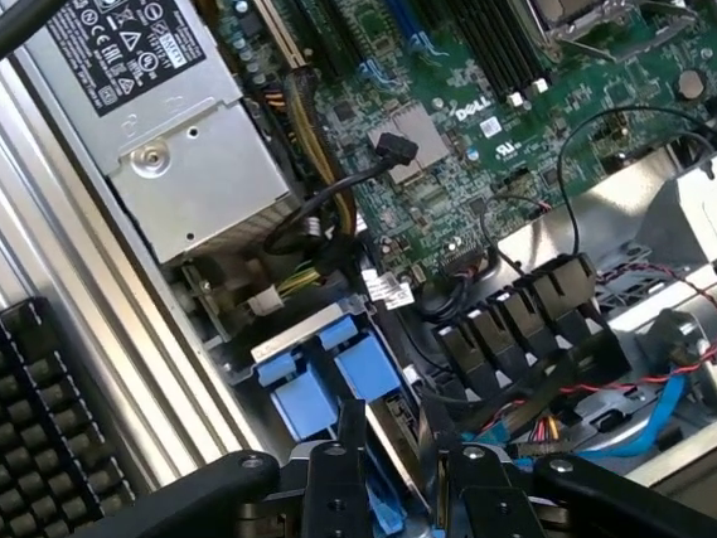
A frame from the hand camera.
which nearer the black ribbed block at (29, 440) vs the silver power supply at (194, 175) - The silver power supply.
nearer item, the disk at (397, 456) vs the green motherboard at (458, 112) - The disk.
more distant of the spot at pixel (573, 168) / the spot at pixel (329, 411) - The spot at pixel (573, 168).
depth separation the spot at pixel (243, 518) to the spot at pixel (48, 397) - 24.1 cm.
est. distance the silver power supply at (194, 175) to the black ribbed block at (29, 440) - 25.9 cm.
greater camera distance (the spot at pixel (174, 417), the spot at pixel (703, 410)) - The spot at pixel (174, 417).
